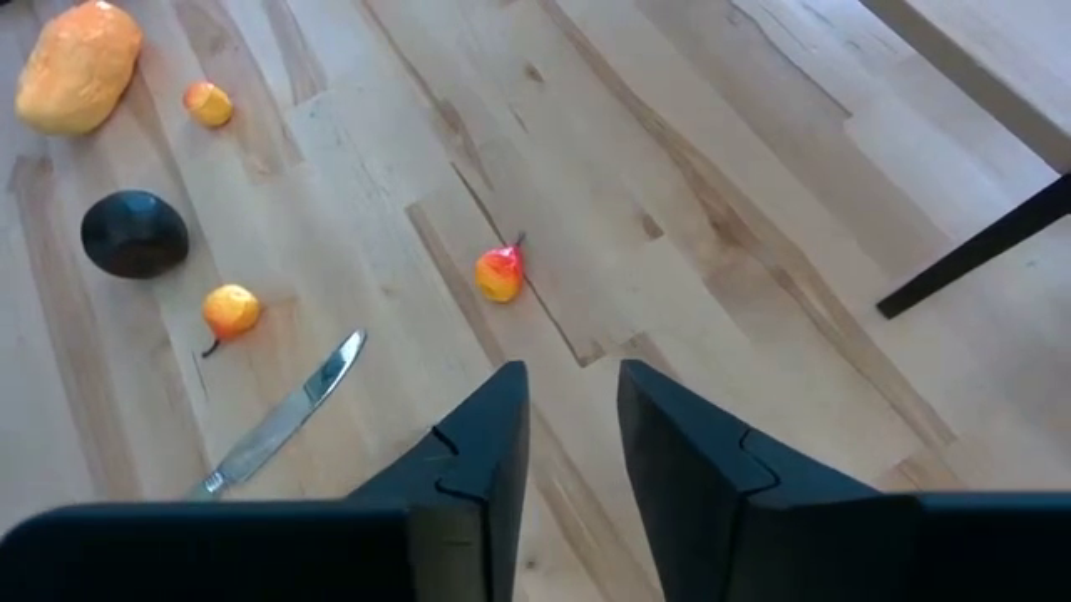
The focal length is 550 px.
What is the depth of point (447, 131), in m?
0.383
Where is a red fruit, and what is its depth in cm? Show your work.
Pixel: (497, 271)
Edges: (496, 247), (503, 304)
Size in the image = √((503 − 496)² + (304 − 247)²) = 57 px
Actual size ≈ 3.4 cm
Distance from the camera = focal length × actual size / size in the image = 550 × 3.4 / 57 = 32.8 cm
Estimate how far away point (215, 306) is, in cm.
33.3
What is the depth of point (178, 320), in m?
0.363
